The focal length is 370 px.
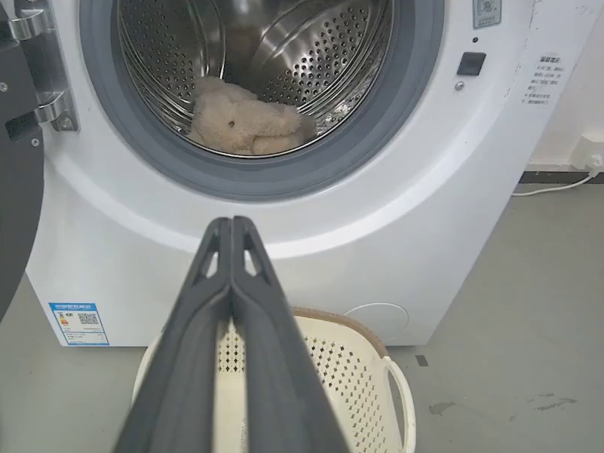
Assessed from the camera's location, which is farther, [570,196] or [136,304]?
[570,196]

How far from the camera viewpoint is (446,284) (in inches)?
21.84

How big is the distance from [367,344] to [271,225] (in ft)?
0.666

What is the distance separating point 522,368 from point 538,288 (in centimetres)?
22.5

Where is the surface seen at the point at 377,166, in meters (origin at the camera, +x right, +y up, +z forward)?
(0.084, 0.069, 0.436)

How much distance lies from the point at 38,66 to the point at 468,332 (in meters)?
0.774

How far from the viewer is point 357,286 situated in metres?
0.533

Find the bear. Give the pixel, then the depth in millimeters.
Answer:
(246, 125), 537 millimeters

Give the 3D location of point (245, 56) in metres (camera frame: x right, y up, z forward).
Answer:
(-0.106, 0.322, 0.672)

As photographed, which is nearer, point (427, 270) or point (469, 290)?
point (427, 270)

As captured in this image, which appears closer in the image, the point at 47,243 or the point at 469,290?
the point at 47,243

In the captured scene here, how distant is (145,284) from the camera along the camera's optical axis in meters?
0.482

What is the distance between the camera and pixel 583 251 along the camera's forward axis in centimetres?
95.3

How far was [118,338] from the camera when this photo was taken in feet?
1.808

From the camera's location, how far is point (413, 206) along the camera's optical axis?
454mm

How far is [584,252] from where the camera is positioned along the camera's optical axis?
94.9cm

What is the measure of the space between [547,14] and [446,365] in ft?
1.761

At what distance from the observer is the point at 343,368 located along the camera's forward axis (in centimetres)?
55.8
